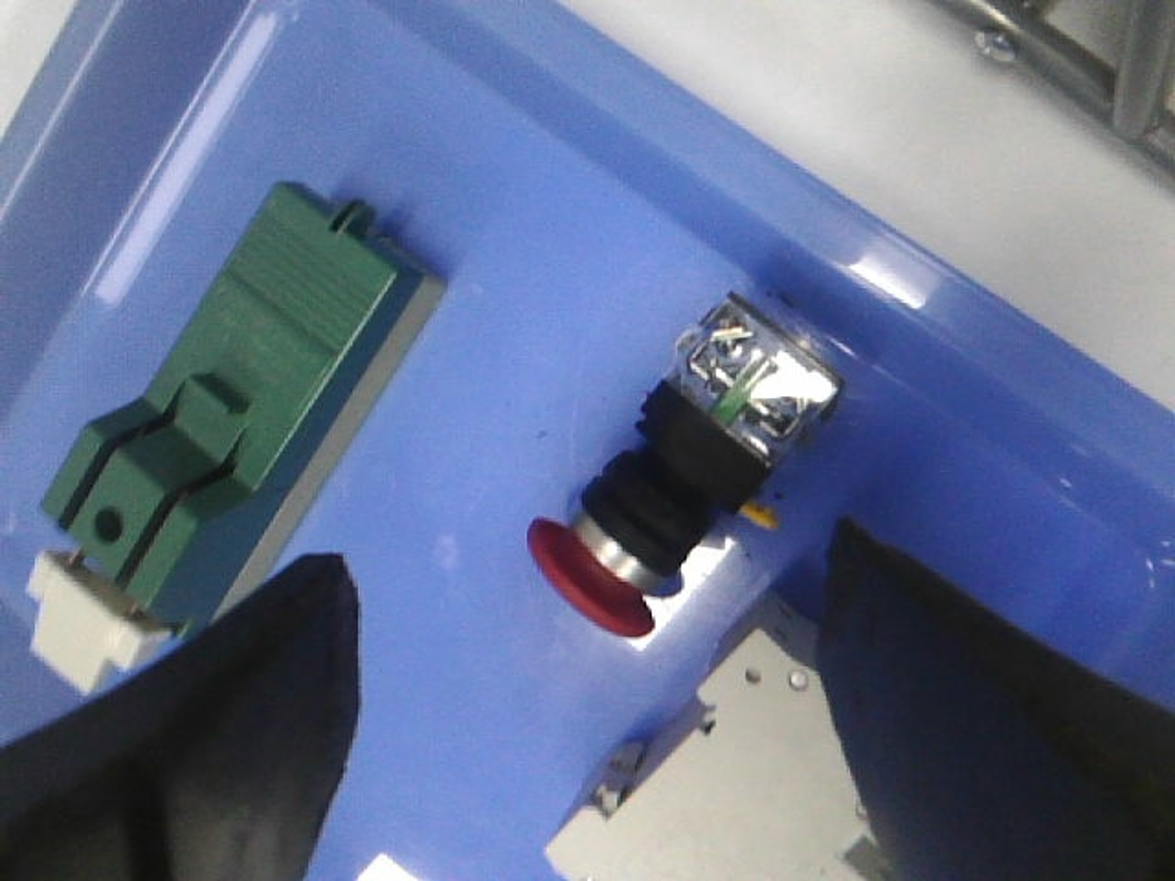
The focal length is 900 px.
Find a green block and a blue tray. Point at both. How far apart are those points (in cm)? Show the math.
Green block: at (186, 487), depth ≈ 22.6 cm
Blue tray: at (584, 206), depth ≈ 24.1 cm
Gap across the image ≈ 12.3 cm
Depth gap = 24.1 − 22.6 = 1.5 cm
Straight-line distance = √(gap across the image² + depth gap²) = √(12.3² + 1.5²) = 12.4 cm
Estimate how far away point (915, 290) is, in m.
0.193
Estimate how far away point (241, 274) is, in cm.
23.4
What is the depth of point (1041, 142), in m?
0.215
